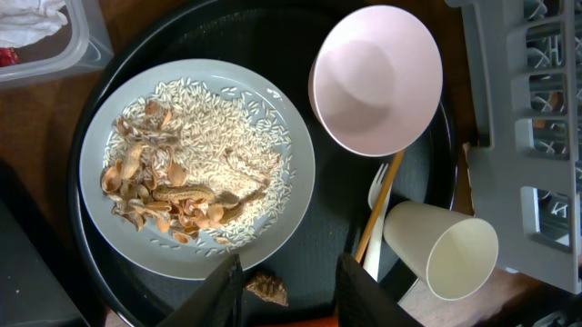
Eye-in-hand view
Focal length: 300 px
Input: Tell me the distance between the surface at (500, 37) and the surface at (175, 197). No need to be exact. Don't use digits.
Output: thirty-one centimetres
Input: Work out how far the surface at (500, 37) is from the camera's viewpoint. No need to be exact. Don't use digits.
Output: twenty-six centimetres
Input: Depth of the surface at (232, 291) from the viewer? No need to be exact. Don't use digits.
Output: eight centimetres
Input: Find the depth of the surface at (22, 302). No need to be exact. Don't use digits.
Output: twenty-four centimetres
Input: In this picture, how far from the camera is the surface at (135, 174)? No need to be exact. Don't use digits.
Output: twenty-four centimetres
Input: Can you tell how far the surface at (175, 197) is from the camera? No need to be exact. Don't use digits.
Output: twenty-three centimetres
Input: what depth is the surface at (567, 299) at
No need to be exact. Don't use digits.
Output: forty-two centimetres
